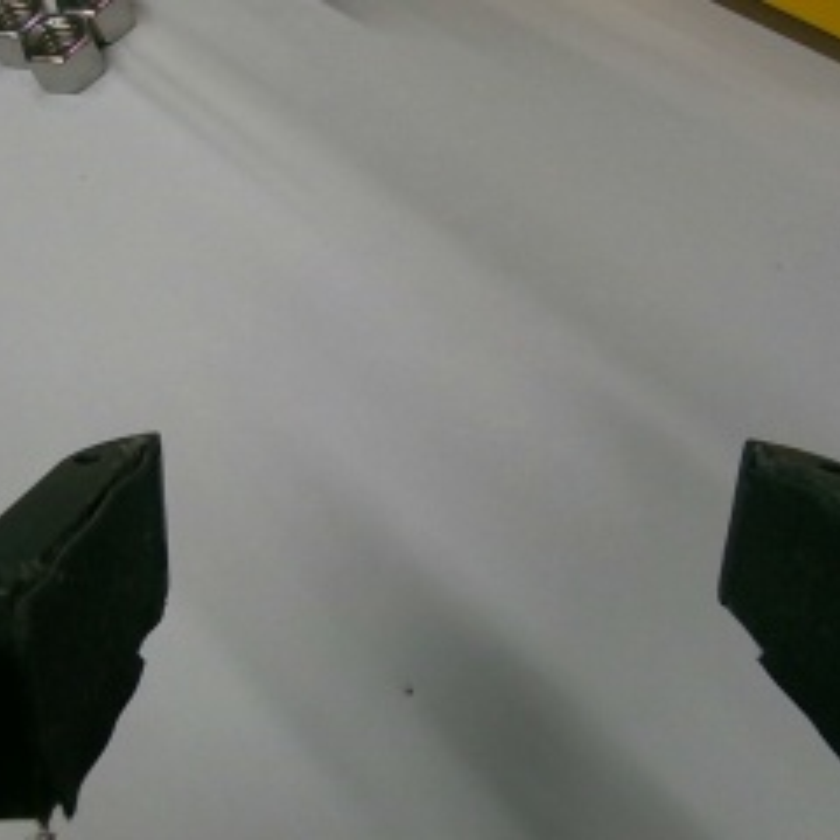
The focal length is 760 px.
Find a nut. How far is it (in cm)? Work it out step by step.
Pixel: (64, 54)
Edges: (32, 69), (91, 39)
Size in the image = sqrt((91 - 32)^2 + (69 - 39)^2) = 66 px
Physical size ≈ 2.0 cm
Depth = focal length * physical size / size in the image = 760 * 2.0 / 66 = 23.0 cm
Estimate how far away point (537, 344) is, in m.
0.178
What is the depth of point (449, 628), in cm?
15.4
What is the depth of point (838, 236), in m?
0.180
